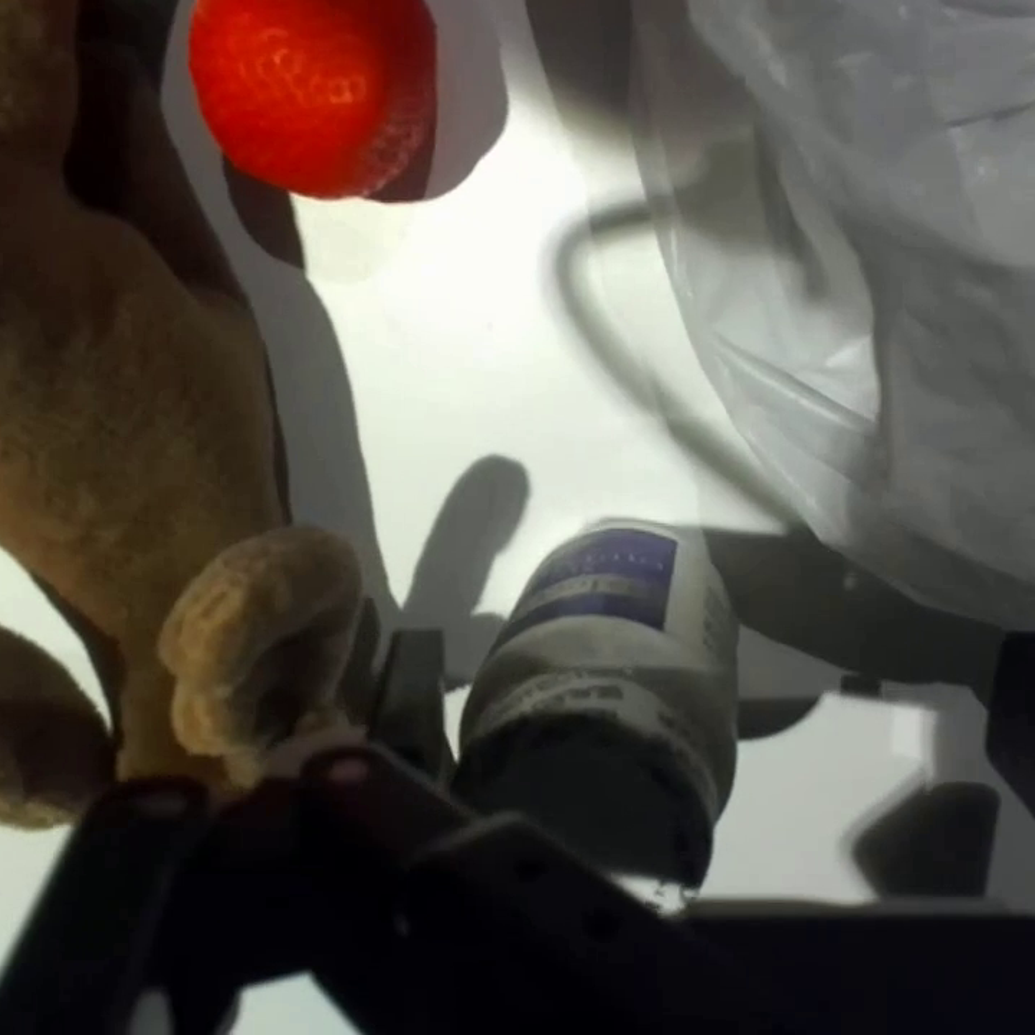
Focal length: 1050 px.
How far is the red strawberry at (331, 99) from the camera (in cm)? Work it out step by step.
Actual size: about 4.0 cm
Edge pixels: (199, 99), (434, 99)
Size in the image = 434 - 199 = 235 px
Depth = focal length * actual size / size in the image = 1050 * 4.0 / 235 = 17.9 cm
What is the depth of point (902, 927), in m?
0.09
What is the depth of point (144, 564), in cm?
18.7
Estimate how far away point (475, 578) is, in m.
0.24
